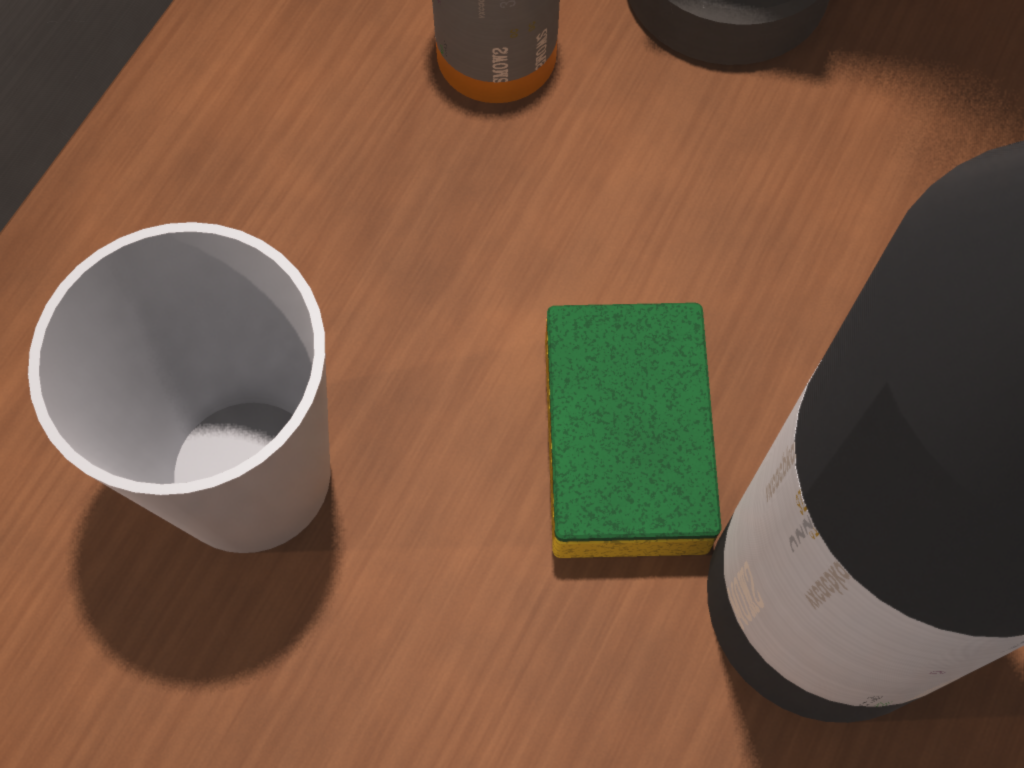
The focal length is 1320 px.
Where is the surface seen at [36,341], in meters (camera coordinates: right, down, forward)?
(-0.137, -0.012, 0.381)

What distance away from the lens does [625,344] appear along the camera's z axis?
474 mm

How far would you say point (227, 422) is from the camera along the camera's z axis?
0.490 m

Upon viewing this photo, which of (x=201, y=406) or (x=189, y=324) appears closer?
(x=189, y=324)

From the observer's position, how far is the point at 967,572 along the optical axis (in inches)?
10.67

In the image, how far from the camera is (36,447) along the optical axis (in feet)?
1.608

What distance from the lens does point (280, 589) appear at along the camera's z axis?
471mm

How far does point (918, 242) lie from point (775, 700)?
24.2cm

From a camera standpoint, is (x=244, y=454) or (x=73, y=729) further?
(x=244, y=454)

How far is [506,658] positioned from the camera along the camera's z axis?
46.2 centimetres

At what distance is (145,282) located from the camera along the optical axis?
41.1cm

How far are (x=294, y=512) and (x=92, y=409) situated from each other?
7.6cm

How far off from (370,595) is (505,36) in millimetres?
216

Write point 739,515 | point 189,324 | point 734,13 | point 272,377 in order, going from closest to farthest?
point 739,515 < point 189,324 < point 272,377 < point 734,13

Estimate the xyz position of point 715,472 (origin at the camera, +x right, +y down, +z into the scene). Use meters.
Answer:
(0.070, 0.031, 0.457)

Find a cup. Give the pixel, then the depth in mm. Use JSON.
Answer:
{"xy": [191, 382], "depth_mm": 467}

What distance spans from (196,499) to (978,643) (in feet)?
0.694

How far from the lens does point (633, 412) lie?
18.28 inches
